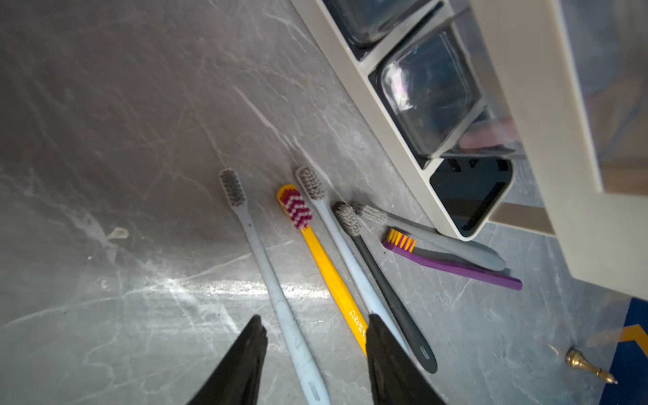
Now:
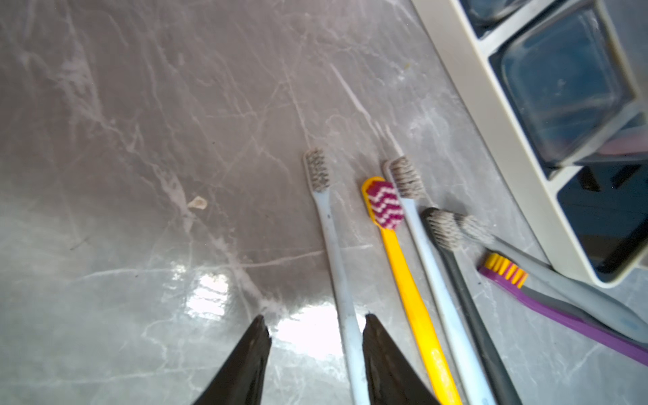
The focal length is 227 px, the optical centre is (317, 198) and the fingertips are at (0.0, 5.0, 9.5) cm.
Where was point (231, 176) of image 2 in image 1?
[149, 203]
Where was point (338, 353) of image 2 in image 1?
[276, 331]
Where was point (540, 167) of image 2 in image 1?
[416, 160]
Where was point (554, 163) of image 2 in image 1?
[426, 155]
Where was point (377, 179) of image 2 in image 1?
[289, 187]
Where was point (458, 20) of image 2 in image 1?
[340, 44]
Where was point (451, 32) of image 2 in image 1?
[337, 53]
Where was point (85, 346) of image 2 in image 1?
[22, 386]
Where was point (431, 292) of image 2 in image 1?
[346, 267]
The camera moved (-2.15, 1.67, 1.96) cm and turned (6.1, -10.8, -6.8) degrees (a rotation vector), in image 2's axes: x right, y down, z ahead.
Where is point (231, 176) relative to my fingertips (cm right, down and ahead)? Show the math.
In image 1: (149, 203)
Lens distortion: small
Without the rotation = (149, 203) rotated by (-6.1, 10.8, 6.8) degrees = (206, 210)
Shift in y = 210 - 176 = 34 px
Pixels from centre = 210 - 198 = 12 px
Depth = (focal length * move down - pixels from centre * move ahead) / shift = (227 * 1.67 - 12 * 1.96) / 34 = (379.09 - 23.52) / 34 = 355.57 / 34 = 10.5 cm
Right of the camera = (x - centre x) * depth / focal length = (231 - 317) * 10.5 / 227 = -4.0 cm
Down from the camera = (y - centre y) * depth / focal length = (176 - 198) * 10.5 / 227 = -1.0 cm
Offset = (right, down, depth) - fingertips = (-4.0, -1.0, 10.5) - (0.0, 5.0, 9.5) = (-4.0, -6.0, 1.0) cm
Is that point where the fingertips would close? no
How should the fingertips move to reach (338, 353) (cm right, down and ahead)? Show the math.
In image 1: (276, 331)
Lens distortion: small
Without the rotation = (276, 331) rotated by (-6.1, 10.8, 6.8) degrees = (300, 358)
Shift in x = 300 - 338 = -38 px
Pixels from centre = 300 - 317 = -17 px
Depth = (focal length * move right - pixels from centre * move ahead) / shift = (227 * (-2.15) - (-17) * 1.96) / (-38) = (-488.05 - (-33.32)) / (-38) = -454.73 / (-38) = 12.0 cm
Right of the camera ≈ 1.1 cm
Down from the camera ≈ 7.7 cm
Offset = (right, down, depth) - fingertips = (1.1, 7.7, 12.0) - (0.0, 5.0, 9.5) = (1.1, 2.7, 2.5) cm
Is that point where the fingertips would close? no
